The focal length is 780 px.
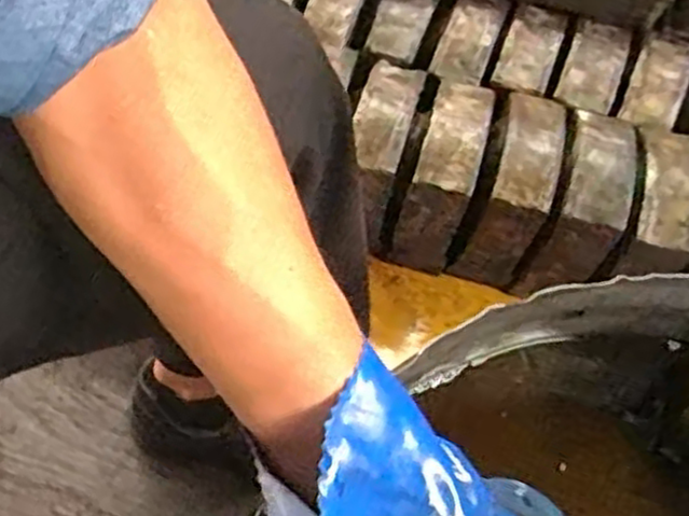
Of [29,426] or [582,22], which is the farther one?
[582,22]

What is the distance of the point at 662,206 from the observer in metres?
0.87

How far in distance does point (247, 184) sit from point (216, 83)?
1.61 inches

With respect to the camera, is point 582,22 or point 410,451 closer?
point 410,451

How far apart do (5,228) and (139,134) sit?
123 mm

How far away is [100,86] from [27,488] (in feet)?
1.98

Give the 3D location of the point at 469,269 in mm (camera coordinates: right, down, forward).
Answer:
(145, 15, 955)

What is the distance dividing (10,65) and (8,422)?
0.64 meters

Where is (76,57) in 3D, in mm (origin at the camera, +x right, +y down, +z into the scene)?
(-95, -71, 272)

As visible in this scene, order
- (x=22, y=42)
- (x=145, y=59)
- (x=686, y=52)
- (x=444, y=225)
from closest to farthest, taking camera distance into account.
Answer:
(x=22, y=42), (x=145, y=59), (x=444, y=225), (x=686, y=52)

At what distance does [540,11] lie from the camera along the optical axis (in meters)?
1.00

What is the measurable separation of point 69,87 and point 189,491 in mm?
573

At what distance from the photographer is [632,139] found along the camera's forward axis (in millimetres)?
901

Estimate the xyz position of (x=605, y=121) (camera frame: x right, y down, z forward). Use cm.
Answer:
(28.6, -15.1, 92.9)

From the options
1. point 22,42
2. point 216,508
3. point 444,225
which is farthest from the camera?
point 444,225

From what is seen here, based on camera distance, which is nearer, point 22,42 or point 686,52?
point 22,42

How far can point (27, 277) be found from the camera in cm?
40.2

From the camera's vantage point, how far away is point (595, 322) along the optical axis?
0.53 m

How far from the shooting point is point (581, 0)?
3.244 feet

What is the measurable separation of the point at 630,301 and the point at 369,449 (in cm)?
26.4

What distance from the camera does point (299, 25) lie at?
40.4cm

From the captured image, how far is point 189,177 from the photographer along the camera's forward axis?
29.9 centimetres

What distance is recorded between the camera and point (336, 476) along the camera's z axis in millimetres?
304
